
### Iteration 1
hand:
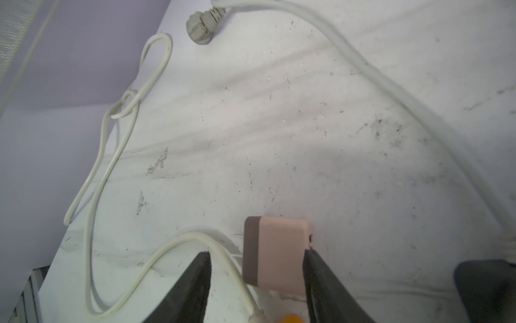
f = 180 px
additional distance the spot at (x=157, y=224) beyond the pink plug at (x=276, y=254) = 99 mm
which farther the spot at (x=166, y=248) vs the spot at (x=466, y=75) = the spot at (x=166, y=248)
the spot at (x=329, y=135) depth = 144 mm

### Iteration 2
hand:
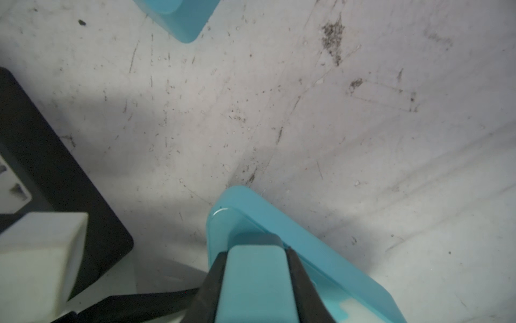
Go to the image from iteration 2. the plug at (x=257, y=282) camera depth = 66 mm
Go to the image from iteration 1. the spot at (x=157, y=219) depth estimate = 217 mm
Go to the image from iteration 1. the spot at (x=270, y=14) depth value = 211 mm
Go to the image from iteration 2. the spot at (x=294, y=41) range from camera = 129 mm
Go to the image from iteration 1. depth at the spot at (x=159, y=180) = 233 mm
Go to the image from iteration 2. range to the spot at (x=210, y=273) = 78 mm
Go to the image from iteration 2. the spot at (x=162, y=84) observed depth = 132 mm
